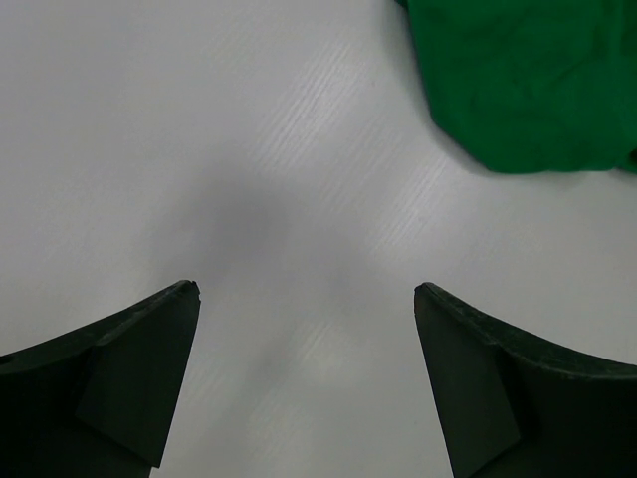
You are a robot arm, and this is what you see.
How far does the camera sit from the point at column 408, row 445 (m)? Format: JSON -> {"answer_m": 0.301}
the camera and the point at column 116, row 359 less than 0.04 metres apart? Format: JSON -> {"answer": false}
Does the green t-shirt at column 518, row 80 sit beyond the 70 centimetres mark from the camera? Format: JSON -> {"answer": false}
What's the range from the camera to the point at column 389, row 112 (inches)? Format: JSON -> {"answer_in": 11.7}
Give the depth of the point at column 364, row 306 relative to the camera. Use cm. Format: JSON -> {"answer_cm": 29.1}
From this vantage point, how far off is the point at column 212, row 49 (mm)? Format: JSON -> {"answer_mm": 263}
